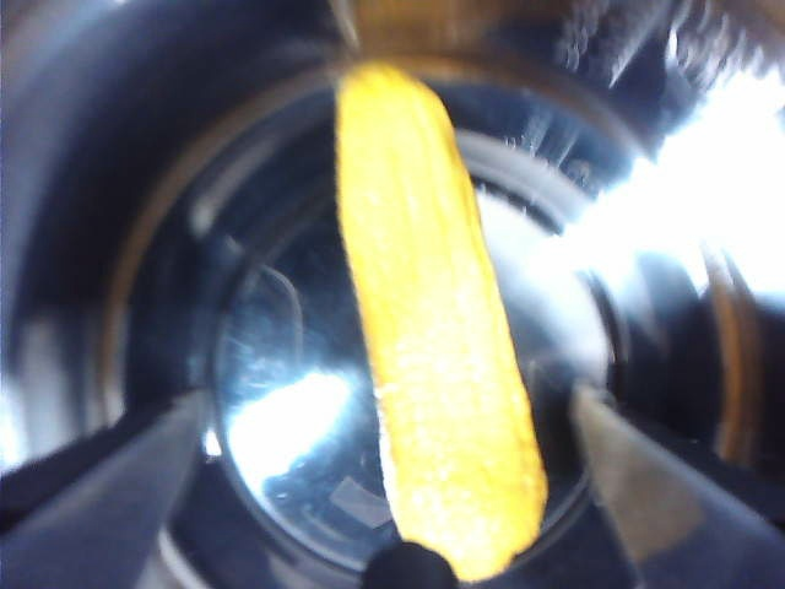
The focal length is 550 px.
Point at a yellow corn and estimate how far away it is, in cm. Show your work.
Pixel: (464, 477)
Edges: (365, 334), (501, 304)
Span in pixels = sqrt((501 - 365)^2 + (334 - 304)^2) = 139 px
Physical span: about 3.4 cm
Distance = focal length * physical span / span in pixels = 550 * 3.4 / 139 = 13.5 cm
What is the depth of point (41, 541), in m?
0.073
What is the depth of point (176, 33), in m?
0.133
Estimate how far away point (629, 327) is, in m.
0.164
